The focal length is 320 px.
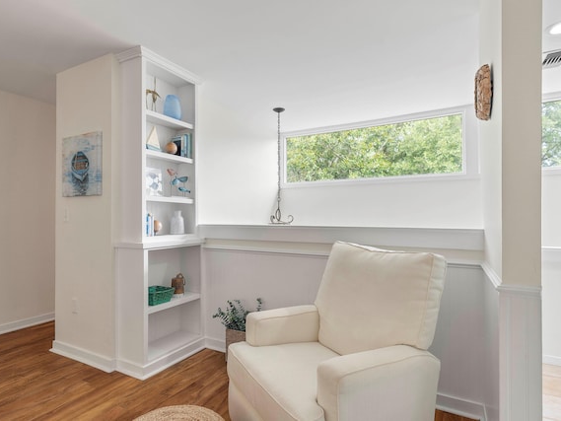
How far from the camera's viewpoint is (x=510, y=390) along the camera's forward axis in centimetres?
119

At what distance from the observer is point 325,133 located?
4474mm

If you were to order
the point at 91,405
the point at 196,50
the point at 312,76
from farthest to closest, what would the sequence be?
the point at 312,76
the point at 196,50
the point at 91,405

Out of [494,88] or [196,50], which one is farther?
[196,50]

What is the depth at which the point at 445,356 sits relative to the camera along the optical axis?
1943 mm

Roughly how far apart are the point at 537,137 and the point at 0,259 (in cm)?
417

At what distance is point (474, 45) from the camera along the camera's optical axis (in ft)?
7.53

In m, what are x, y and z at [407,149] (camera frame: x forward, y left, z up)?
(3.98, -1.54, 0.74)

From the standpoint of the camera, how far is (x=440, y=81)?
9.60ft

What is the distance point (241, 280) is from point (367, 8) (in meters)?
2.07

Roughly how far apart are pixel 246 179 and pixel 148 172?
76.4 inches

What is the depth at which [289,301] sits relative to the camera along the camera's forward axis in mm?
2443

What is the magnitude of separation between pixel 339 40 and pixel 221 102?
5.07 feet

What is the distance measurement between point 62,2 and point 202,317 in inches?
94.4

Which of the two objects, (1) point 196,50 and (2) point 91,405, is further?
(1) point 196,50

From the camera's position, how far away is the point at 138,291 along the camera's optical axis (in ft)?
7.46

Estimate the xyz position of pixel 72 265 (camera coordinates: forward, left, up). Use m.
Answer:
(2.58, 1.70, -0.45)

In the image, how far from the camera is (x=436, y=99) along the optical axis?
341 centimetres

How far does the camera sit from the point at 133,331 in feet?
7.55

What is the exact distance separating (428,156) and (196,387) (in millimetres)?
3421

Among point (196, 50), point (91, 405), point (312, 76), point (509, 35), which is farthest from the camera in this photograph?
point (312, 76)

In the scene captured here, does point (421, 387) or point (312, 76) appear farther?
point (312, 76)

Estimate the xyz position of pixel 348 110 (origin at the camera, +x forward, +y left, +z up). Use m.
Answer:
(3.71, -0.77, 1.13)
